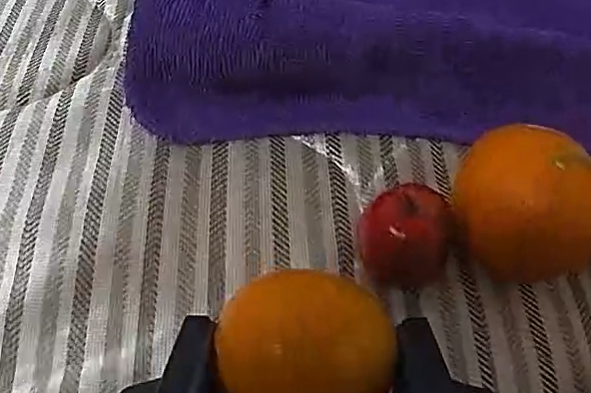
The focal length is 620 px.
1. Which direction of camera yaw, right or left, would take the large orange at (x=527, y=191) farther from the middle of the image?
left
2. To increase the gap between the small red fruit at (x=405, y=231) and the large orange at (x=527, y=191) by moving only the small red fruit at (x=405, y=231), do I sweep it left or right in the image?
left
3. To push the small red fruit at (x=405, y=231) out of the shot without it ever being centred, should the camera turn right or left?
left
